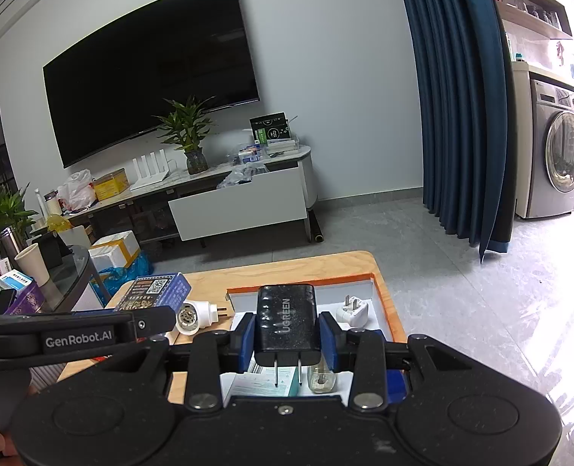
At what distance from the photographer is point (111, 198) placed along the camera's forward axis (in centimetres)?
141.3

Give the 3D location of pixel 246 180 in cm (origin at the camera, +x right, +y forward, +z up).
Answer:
(-17.8, 121.1, 23.2)

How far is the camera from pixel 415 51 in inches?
46.09

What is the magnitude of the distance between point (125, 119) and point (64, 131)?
0.545m

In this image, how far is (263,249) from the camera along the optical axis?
1.478 m

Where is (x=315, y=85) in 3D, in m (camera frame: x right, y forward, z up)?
(0.161, 1.424, 0.830)

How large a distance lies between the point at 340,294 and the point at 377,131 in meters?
1.398

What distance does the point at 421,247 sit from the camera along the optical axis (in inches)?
48.42

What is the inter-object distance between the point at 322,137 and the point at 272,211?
0.623 meters

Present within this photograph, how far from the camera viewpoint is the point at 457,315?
80.5 centimetres

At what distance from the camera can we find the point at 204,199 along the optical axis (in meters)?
1.201

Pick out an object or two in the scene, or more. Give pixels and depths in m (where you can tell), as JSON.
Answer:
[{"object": "white plug", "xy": [354, 312], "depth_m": 0.349}, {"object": "glass side table", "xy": [57, 274]}, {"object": "orange-rimmed tray", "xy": [382, 300], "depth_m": 0.355}, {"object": "leaflet", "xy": [261, 380], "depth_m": 0.287}, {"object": "black UGREEN charger", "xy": [286, 325], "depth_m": 0.126}]

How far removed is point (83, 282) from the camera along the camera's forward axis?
575 mm

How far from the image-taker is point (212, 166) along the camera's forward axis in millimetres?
1468

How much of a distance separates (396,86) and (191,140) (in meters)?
1.190

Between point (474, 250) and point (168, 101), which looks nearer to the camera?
point (474, 250)

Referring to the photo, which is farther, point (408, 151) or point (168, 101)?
point (408, 151)
